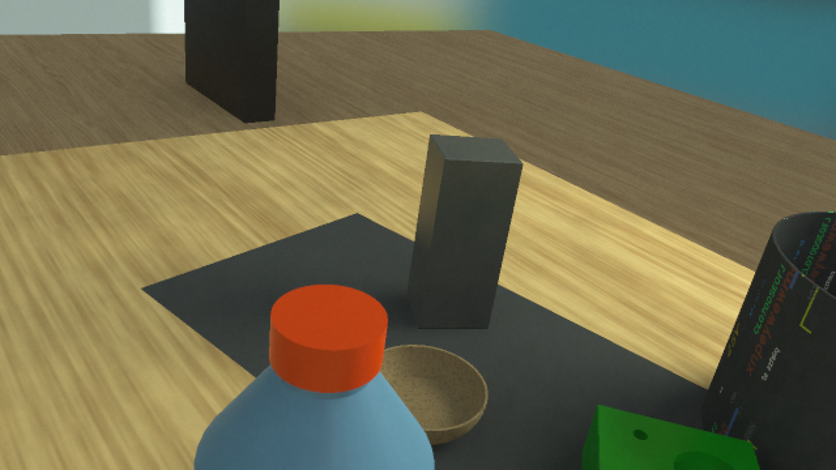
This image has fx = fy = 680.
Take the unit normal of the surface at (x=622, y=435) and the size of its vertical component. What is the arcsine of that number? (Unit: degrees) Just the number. 90
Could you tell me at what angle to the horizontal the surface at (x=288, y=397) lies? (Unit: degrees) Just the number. 57
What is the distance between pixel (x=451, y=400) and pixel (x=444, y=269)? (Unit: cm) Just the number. 8.6
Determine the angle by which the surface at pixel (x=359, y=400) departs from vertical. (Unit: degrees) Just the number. 33
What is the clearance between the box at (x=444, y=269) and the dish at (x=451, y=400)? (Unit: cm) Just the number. 4.5
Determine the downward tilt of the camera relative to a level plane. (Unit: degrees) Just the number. 26
